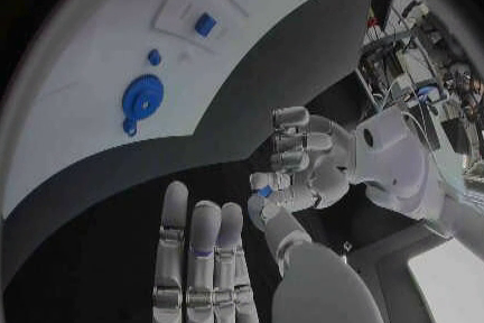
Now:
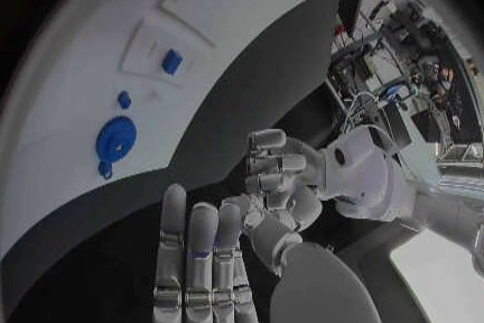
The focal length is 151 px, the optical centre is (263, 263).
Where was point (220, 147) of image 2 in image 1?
[246, 122]
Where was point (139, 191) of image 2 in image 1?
[162, 155]
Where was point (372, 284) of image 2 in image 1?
[387, 288]
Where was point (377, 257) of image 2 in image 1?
[394, 261]
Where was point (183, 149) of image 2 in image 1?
[209, 118]
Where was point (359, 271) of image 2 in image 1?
[374, 273]
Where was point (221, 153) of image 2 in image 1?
[247, 128]
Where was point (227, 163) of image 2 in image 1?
[253, 140]
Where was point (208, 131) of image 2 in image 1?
[236, 103]
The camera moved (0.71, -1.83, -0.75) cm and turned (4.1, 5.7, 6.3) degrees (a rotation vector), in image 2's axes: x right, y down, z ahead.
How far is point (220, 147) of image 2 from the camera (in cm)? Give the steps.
Match in image 1: (246, 122)
Lens distortion: too large to triangulate
Depth by eye ≈ 39.0 cm
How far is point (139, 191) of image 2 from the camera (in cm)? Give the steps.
Match in image 1: (162, 155)
Lens distortion: too large to triangulate
Depth by eye ≈ 25.6 cm
